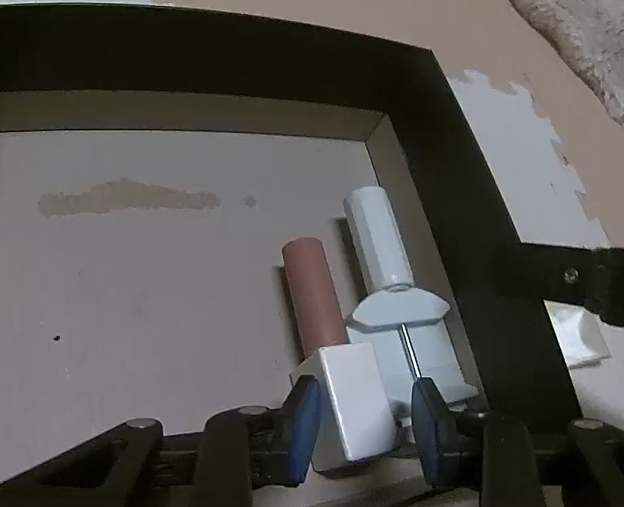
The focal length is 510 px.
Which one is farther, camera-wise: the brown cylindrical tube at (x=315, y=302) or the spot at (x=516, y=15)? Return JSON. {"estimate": "spot at (x=516, y=15)"}
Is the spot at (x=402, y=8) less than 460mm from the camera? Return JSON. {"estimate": true}
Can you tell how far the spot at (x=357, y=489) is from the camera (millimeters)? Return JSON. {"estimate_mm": 179}
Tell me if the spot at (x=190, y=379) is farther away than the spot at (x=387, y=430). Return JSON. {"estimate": true}
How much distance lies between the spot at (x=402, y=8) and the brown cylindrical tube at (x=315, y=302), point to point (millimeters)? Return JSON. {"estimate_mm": 285}
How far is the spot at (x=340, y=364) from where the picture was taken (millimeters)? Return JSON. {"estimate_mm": 157}
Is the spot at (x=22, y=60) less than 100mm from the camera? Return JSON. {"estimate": false}
